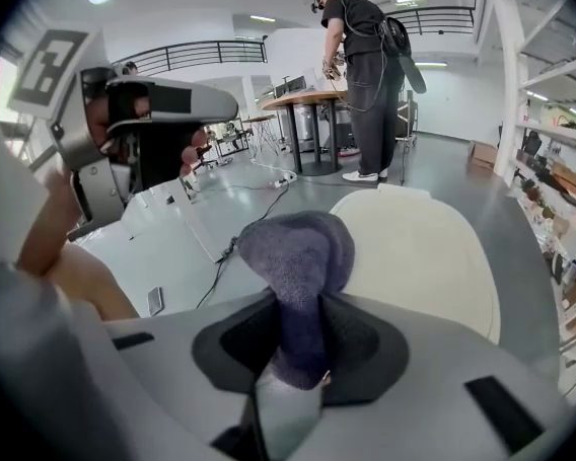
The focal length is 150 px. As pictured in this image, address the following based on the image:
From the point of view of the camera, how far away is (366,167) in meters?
1.043

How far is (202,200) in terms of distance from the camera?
60.60 inches

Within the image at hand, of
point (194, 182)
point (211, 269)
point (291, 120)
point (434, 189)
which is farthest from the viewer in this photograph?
point (194, 182)

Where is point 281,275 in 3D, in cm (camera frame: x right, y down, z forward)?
(-0.5, 3.0, 10.1)

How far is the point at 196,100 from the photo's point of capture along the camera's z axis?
0.273ft

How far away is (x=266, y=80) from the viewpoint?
3808 mm

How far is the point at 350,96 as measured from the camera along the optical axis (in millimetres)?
761

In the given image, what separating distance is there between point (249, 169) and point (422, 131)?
5326 millimetres

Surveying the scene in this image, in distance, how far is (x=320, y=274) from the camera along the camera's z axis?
4.03 inches

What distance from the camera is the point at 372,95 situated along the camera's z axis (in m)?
0.672

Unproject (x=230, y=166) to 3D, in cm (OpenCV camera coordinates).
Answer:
(-110.4, -119.3, 267.1)

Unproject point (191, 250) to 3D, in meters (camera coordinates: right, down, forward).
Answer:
(-0.602, 0.134, 0.877)

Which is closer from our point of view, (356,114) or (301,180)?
(356,114)

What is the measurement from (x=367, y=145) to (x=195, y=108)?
3.827 ft

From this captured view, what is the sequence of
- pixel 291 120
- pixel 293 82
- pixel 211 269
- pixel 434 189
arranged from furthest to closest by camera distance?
1. pixel 293 82
2. pixel 291 120
3. pixel 434 189
4. pixel 211 269

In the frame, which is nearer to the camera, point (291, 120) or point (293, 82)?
point (291, 120)

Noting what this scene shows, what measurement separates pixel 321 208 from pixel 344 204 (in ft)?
2.528

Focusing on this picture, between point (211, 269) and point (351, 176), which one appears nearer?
point (211, 269)

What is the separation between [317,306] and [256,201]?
121.6cm

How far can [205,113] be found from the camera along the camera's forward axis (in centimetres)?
9.4

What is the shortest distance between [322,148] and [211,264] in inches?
86.25

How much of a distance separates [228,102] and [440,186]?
1.557m

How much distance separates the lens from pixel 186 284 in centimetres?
67.4
